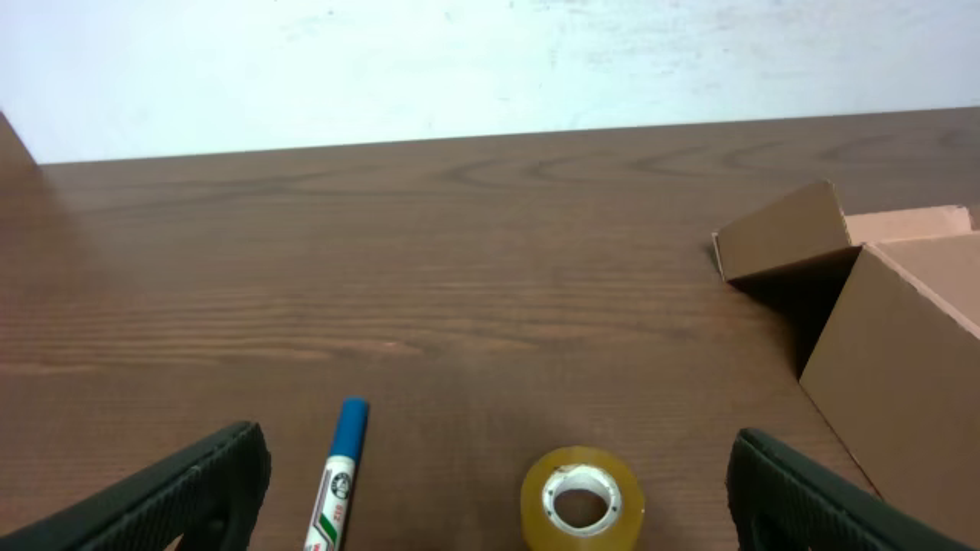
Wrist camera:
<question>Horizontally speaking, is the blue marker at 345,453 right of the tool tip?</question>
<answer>no</answer>
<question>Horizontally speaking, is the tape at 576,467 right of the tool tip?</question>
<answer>yes</answer>
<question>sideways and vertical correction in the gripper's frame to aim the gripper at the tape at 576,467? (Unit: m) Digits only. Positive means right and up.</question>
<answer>(0.040, -0.115)</answer>
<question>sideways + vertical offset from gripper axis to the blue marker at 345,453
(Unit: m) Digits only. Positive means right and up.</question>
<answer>(-0.076, -0.124)</answer>
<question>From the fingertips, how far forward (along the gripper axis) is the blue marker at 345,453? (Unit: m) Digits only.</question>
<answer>0.120</answer>
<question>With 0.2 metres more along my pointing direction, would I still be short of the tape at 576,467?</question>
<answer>no</answer>
